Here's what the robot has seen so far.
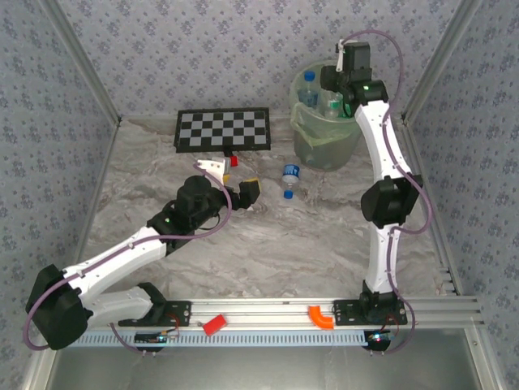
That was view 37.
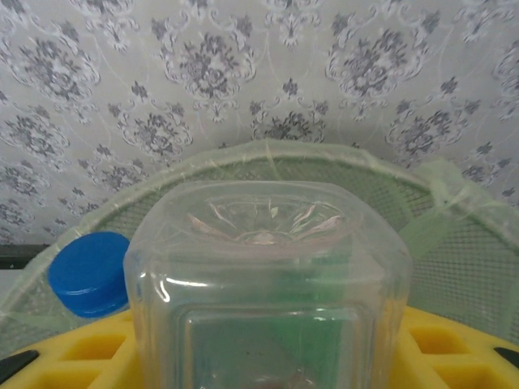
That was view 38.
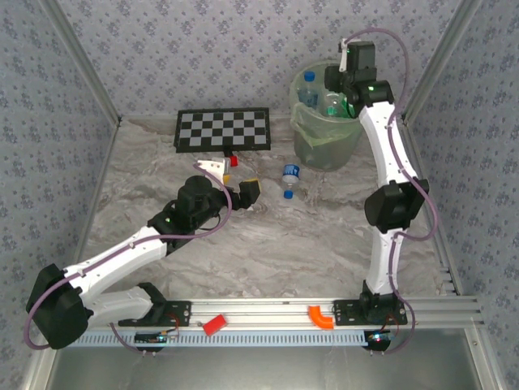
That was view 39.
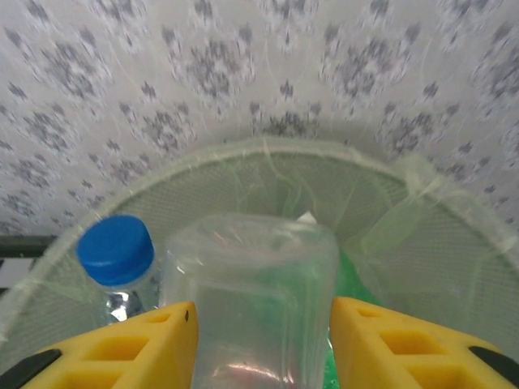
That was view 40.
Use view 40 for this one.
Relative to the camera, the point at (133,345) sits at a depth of 7.1 cm.
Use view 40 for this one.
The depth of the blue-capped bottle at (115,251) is 14.3 cm.
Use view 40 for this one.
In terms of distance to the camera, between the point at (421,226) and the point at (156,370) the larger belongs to the point at (421,226).
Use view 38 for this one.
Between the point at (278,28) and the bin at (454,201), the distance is 14.6 cm.
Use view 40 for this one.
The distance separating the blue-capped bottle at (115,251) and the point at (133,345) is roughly 8.1 cm.
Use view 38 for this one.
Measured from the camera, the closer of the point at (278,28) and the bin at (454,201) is the bin at (454,201).
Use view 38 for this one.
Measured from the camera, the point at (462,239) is 15.8 cm away.
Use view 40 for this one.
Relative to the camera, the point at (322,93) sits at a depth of 26.1 cm.
